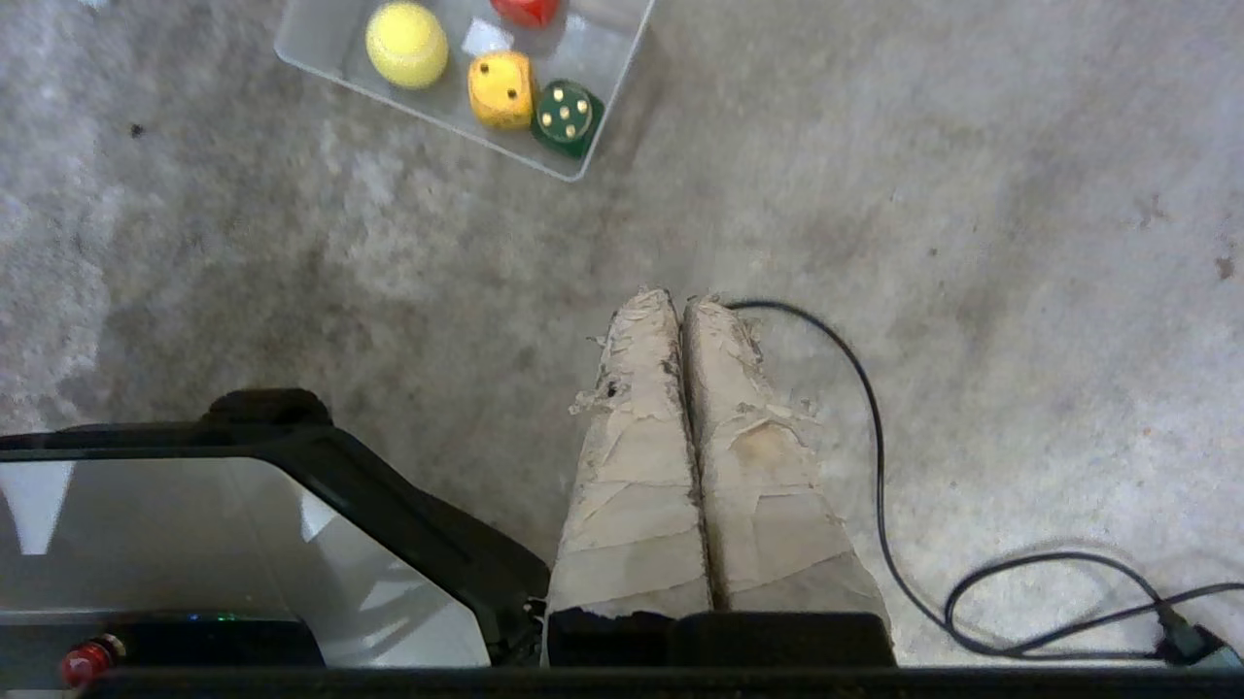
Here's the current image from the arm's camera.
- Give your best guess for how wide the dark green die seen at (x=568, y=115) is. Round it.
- 5 centimeters.
